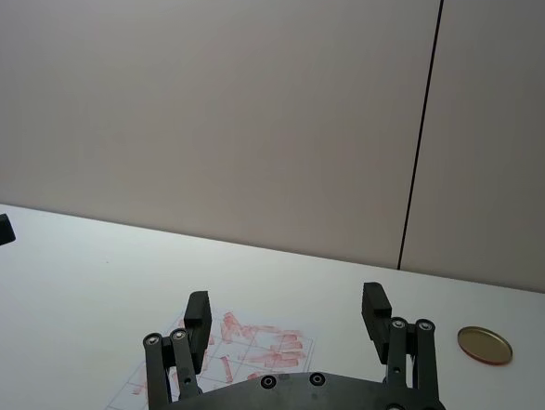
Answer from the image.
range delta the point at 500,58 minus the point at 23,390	10.7 cm.
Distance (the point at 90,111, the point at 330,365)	65.0 cm.
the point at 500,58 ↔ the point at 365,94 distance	20.2 cm.
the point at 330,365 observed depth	46.6 cm.
